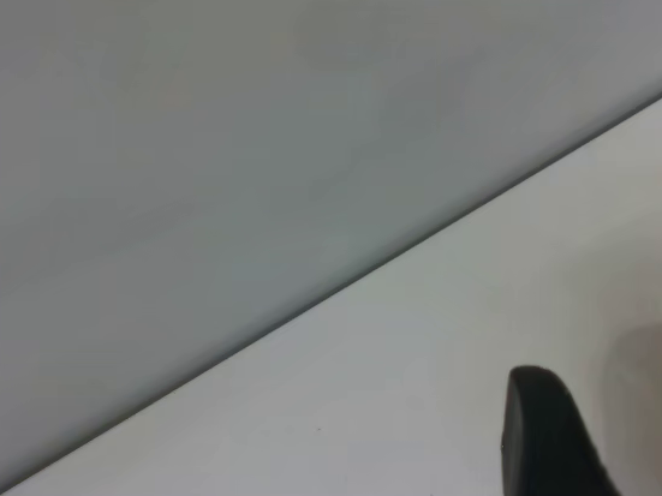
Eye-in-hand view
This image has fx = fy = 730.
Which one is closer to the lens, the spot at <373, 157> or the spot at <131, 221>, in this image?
The spot at <131, 221>

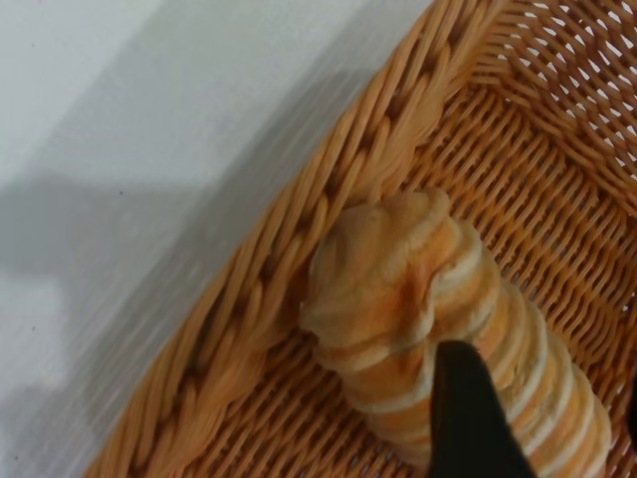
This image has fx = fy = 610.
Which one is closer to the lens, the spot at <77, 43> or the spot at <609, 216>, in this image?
The spot at <77, 43>

